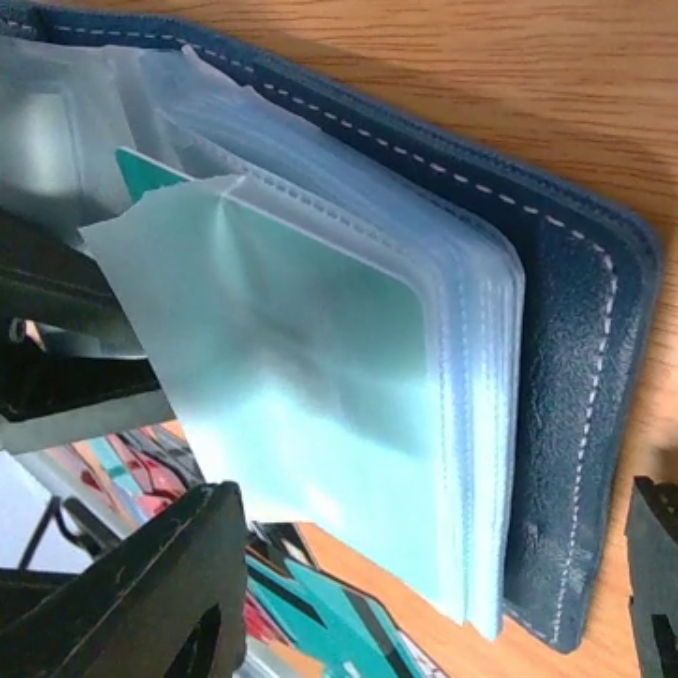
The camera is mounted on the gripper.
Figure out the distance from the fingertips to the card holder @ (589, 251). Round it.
4 centimetres
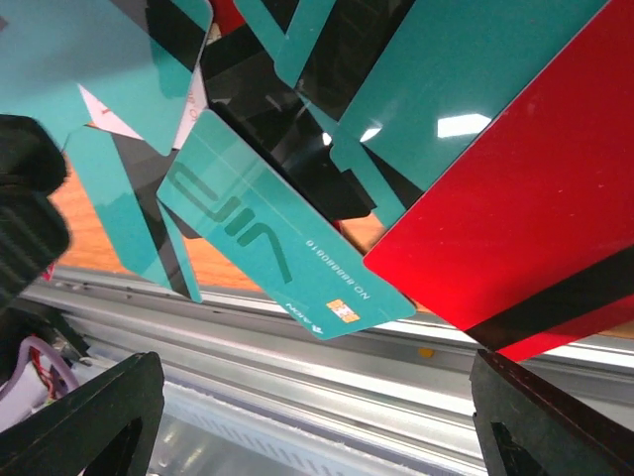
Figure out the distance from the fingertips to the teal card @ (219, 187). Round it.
6 centimetres
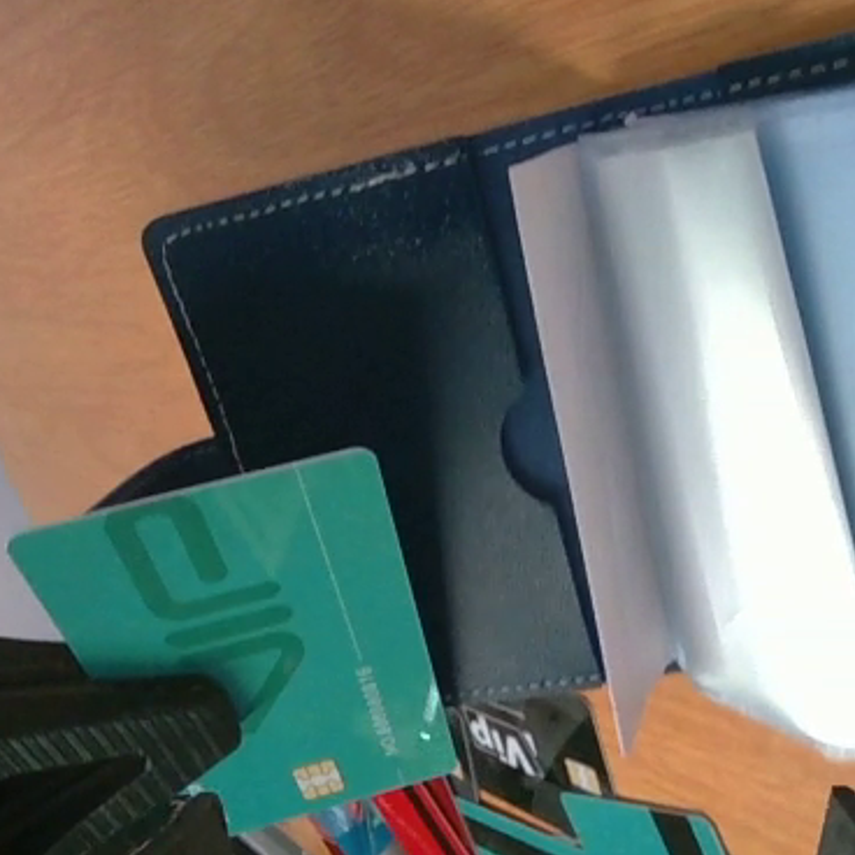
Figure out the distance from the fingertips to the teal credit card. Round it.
7 centimetres
